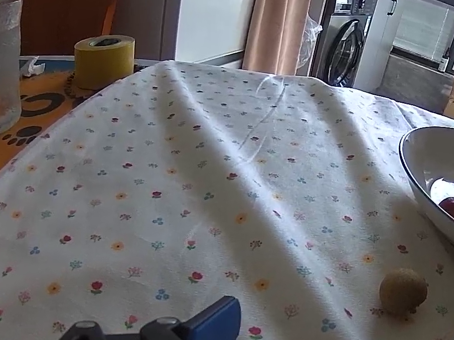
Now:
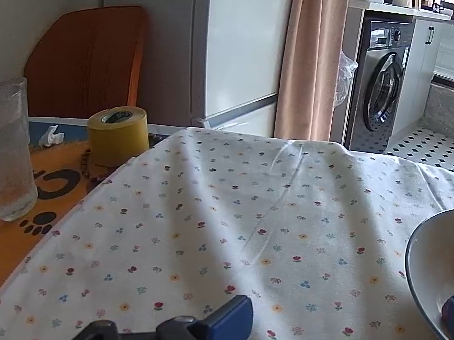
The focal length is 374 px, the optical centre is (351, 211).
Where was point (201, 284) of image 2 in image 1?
[200, 175]
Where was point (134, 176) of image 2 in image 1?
[124, 92]
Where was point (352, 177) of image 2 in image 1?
[335, 102]
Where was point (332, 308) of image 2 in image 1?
[330, 200]
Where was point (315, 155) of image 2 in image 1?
[296, 86]
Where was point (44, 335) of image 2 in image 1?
[32, 226]
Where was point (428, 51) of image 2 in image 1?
[389, 22]
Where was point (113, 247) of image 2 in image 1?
[106, 148]
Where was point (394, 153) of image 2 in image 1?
hidden
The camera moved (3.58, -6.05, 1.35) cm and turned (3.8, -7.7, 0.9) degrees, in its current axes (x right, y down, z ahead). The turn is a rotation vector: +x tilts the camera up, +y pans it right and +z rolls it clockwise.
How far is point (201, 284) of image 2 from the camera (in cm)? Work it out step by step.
Same point in image 1: (200, 175)
Lens distortion: too large to triangulate
Depth by eye: about 25.4 cm
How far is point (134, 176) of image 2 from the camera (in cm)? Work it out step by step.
Same point in image 1: (124, 92)
Lens distortion: too large to triangulate
Depth by eye: about 34.4 cm
